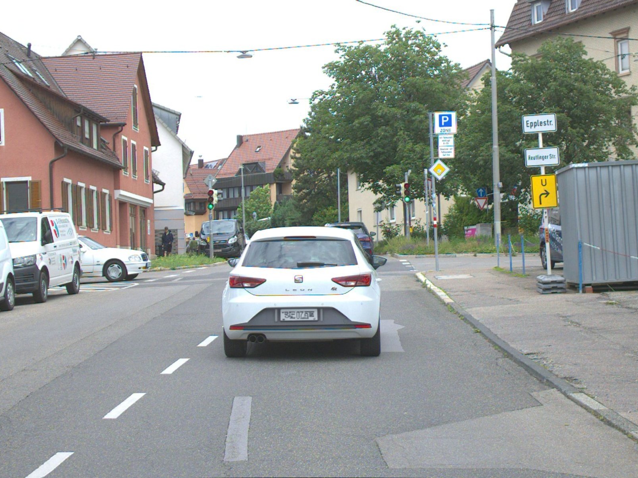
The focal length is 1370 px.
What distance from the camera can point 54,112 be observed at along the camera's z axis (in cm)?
4960

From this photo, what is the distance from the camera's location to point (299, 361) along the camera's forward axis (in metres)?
15.0

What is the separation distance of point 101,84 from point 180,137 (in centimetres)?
1710

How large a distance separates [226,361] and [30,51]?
147 ft

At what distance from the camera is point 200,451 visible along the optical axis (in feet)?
30.2

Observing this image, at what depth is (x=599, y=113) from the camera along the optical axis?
5377 centimetres

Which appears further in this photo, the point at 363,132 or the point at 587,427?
the point at 363,132

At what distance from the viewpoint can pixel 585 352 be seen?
49.4ft

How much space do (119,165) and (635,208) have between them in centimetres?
3616

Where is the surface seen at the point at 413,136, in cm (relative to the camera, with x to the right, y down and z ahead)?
(432, -469, 6274)

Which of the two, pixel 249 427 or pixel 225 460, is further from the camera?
pixel 249 427

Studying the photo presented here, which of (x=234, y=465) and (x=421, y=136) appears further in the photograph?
(x=421, y=136)

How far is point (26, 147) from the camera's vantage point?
48578 millimetres

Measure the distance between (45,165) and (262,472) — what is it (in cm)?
4129

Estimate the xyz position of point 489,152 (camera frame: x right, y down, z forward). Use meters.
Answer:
(6.71, -3.36, 53.72)

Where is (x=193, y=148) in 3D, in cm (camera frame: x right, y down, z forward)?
(-710, -512, 7753)

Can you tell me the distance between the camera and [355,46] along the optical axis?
65176 mm

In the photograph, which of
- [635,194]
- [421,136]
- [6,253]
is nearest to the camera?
[635,194]

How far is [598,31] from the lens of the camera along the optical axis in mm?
67659

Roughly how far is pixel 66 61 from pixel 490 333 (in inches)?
1844

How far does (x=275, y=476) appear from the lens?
8360mm

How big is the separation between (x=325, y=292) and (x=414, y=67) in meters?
52.1

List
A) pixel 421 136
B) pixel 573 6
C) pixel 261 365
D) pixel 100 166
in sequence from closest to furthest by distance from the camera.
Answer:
pixel 261 365 → pixel 100 166 → pixel 421 136 → pixel 573 6
